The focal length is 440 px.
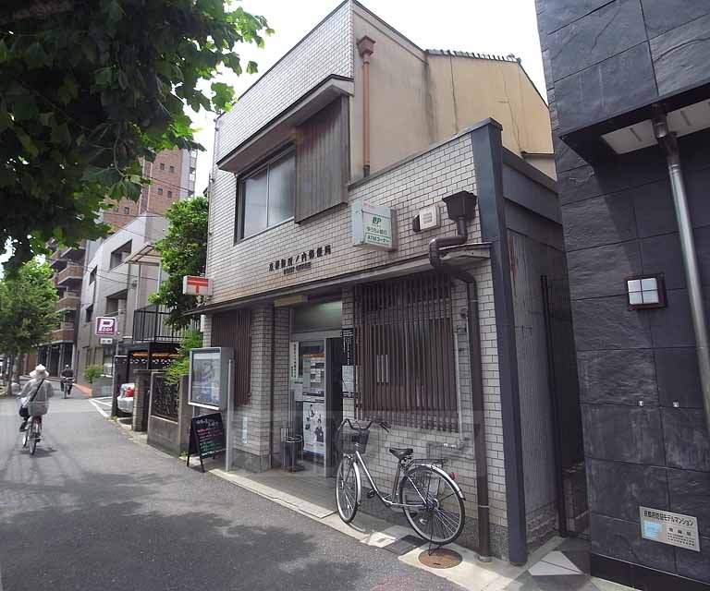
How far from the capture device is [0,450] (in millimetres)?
9984

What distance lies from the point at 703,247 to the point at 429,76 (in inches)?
256

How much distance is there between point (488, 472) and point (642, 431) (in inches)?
57.6

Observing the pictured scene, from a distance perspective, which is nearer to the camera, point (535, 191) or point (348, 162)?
point (535, 191)

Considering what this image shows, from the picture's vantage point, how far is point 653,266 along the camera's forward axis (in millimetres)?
3857

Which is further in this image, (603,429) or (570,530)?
(570,530)

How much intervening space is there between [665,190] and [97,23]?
497cm

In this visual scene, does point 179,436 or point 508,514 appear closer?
point 508,514

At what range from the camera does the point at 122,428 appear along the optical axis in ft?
44.0

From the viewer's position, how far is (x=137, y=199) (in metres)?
3.83

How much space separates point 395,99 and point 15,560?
26.5 feet

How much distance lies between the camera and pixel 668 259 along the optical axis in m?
3.78

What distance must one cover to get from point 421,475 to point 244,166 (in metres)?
6.96

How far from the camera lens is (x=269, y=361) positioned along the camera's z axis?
25.8 ft

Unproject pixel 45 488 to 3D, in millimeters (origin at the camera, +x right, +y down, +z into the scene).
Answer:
(-4906, 3073, 7012)

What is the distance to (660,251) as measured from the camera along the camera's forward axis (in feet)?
12.6

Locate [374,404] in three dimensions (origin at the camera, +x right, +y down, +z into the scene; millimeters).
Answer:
(257, 1417, 5719)

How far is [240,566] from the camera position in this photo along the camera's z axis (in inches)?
171

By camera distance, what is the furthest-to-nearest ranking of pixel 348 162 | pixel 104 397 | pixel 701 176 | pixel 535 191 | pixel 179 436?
pixel 104 397 > pixel 179 436 > pixel 348 162 > pixel 535 191 > pixel 701 176

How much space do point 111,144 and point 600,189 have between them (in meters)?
4.72

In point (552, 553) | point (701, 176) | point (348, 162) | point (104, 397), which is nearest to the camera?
point (701, 176)

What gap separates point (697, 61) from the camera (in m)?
3.60

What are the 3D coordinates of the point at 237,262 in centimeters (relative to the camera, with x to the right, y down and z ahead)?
(-239, -66, 895)
